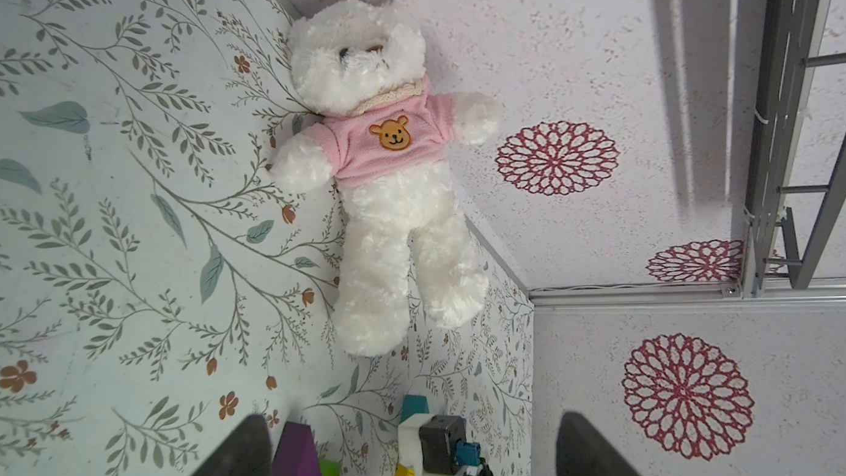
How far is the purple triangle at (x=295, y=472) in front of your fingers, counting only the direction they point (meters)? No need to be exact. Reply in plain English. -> Counting only the direction the gripper points, the purple triangle at (x=295, y=472) is ahead of the jaw tips by 0.13 meters.
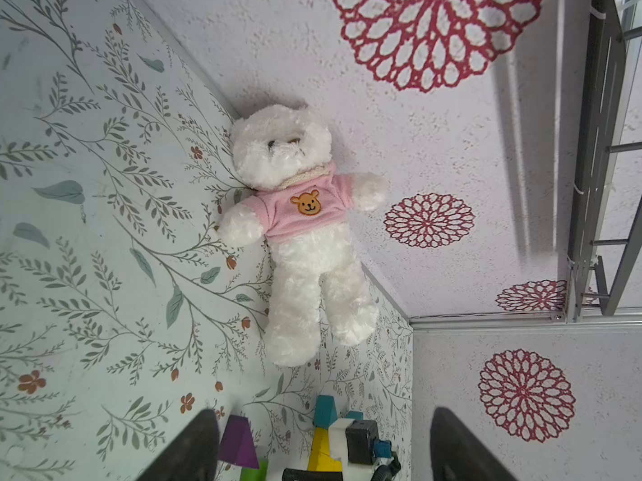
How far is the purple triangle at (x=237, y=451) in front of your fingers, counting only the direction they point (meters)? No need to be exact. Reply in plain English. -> Counting only the direction the gripper points, the purple triangle at (x=237, y=451) is ahead of the jaw tips by 0.13 meters.
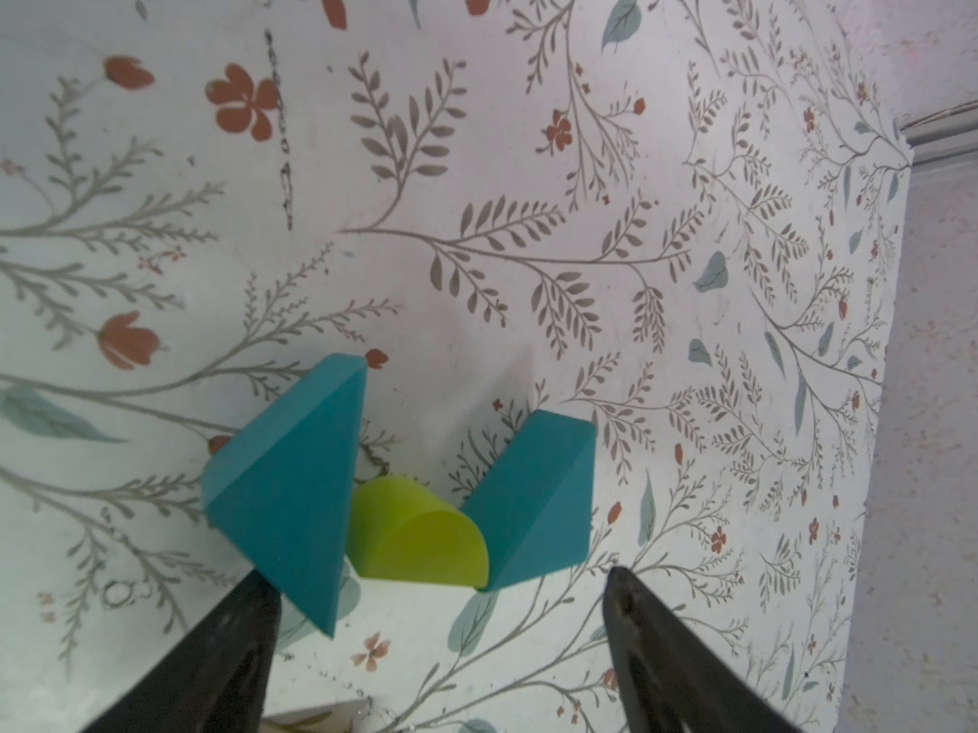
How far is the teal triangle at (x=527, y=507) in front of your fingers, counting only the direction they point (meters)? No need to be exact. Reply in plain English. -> Counting only the direction the gripper points, the teal triangle at (x=527, y=507) is ahead of the jaw tips by 0.03 meters.
